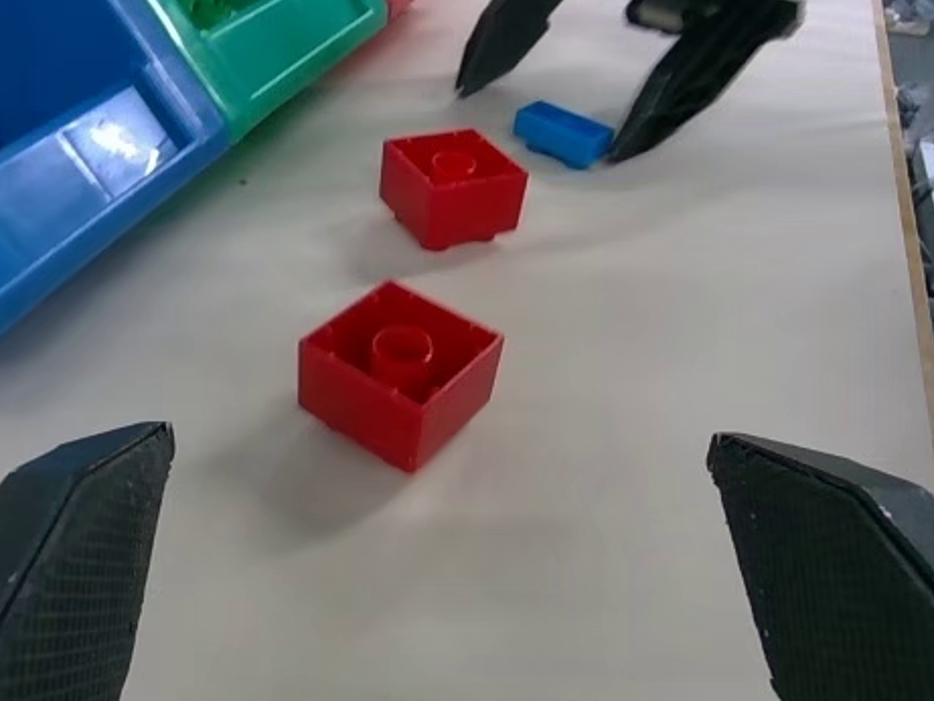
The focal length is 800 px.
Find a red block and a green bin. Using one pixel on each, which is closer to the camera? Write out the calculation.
Red block: pixel (400, 371), depth ≈ 16.5 cm
Green bin: pixel (278, 17), depth ≈ 24.7 cm
Comparison: 16.5 < 24.7
Closer to the camera: red block
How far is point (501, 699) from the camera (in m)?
0.137
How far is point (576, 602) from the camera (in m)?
0.152
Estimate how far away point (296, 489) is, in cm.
17.0
